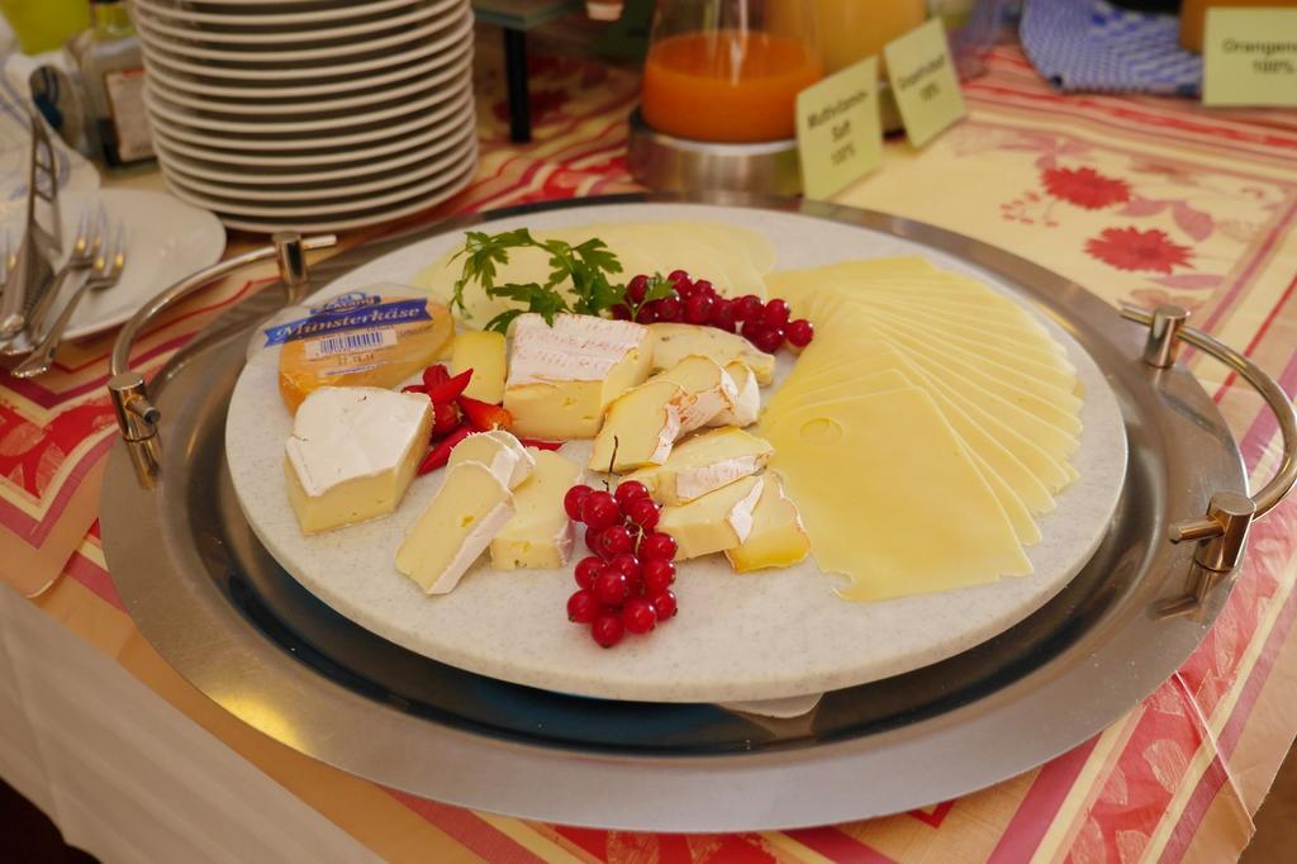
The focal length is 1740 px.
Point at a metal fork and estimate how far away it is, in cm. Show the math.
Pixel: (95, 283)
Edges: (23, 376), (123, 231)
Size in the image = sqrt((123 - 23)**2 + (376 - 231)**2) = 176 px
Actual size ~ 9.1 cm
Depth = focal length * actual size / size in the image = 1740 * 9.1 / 176 = 90.0 cm
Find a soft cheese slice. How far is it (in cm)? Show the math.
Pixel: (896, 497)
Edges: (787, 425), (1020, 575)
Size in the image = sqrt((1020 - 787)**2 + (575 - 425)**2) = 277 px
Actual size ~ 11.4 cm
Depth = focal length * actual size / size in the image = 1740 * 11.4 / 277 = 71.6 cm
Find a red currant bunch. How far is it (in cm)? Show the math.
Pixel: (720, 312)
Edges: (627, 290), (813, 332)
Size in the image = sqrt((813 - 627)**2 + (332 - 290)**2) = 191 px
Actual size ~ 9.1 cm
Depth = focal length * actual size / size in the image = 1740 * 9.1 / 191 = 82.9 cm
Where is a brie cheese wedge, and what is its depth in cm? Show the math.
Pixel: (354, 454)
Edges: (294, 514), (413, 393)
Size in the image = sqrt((413 - 294)**2 + (514 - 393)**2) = 170 px
Actual size ~ 7.0 cm
Depth = focal length * actual size / size in the image = 1740 * 7.0 / 170 = 71.6 cm
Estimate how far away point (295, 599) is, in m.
0.71
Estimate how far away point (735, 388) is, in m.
0.76
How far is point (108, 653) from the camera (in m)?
0.73
